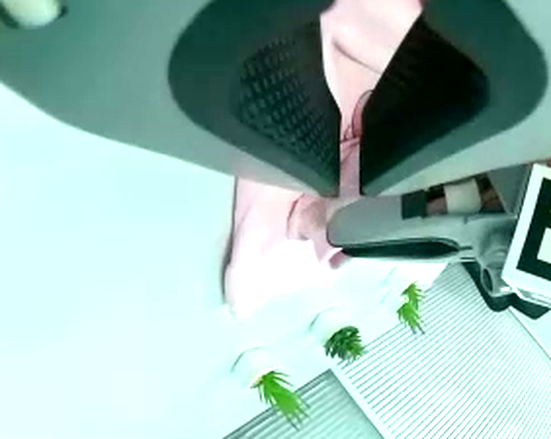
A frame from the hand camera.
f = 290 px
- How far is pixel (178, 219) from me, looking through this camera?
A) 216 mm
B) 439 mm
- A
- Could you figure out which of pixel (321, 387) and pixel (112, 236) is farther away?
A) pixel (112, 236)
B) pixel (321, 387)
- B
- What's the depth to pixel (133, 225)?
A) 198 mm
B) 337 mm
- A
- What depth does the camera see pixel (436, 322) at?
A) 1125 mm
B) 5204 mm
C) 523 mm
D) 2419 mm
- A
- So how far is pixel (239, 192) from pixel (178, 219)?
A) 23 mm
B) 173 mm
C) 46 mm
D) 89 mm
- C
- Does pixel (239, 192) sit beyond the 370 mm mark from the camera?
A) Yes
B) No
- B
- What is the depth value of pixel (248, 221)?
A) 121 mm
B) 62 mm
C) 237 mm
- C
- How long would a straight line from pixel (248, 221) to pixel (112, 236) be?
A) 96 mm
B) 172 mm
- A
